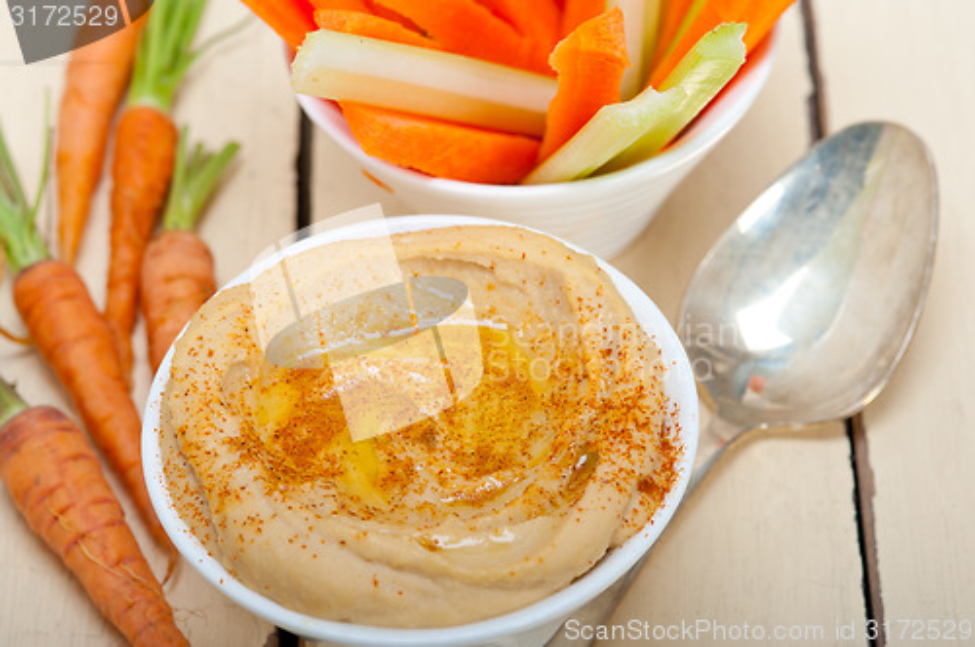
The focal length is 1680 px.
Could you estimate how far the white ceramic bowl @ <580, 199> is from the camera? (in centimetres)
About 36.7 centimetres from the camera.
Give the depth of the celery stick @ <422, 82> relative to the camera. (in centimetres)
Its depth is about 36.3 centimetres.
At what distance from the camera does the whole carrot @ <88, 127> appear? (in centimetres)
About 42.8 centimetres.
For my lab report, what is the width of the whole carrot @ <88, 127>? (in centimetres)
It's about 1.3 centimetres across.
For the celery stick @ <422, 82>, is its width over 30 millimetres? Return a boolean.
False
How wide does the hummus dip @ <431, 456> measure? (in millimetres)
Around 97 millimetres, I'd say.
